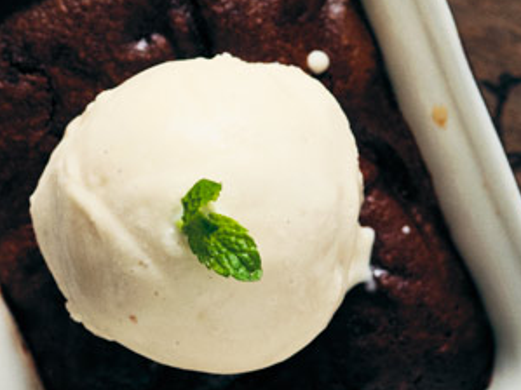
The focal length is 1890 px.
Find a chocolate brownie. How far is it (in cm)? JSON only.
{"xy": [96, 49], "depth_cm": 34.6}
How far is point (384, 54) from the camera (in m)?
0.347
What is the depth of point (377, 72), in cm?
34.7
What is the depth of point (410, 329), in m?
0.348
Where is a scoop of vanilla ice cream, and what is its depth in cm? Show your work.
Position in the image: (258, 188)
Opposite edges: (46, 255), (359, 171)
Span in the image = √((359 − 46)² + (255 − 171)²) = 324 px
Real span ≈ 5.5 cm
Depth = focal length × real span / span in the image = 1890 × 5.5 / 324 = 32.1 cm
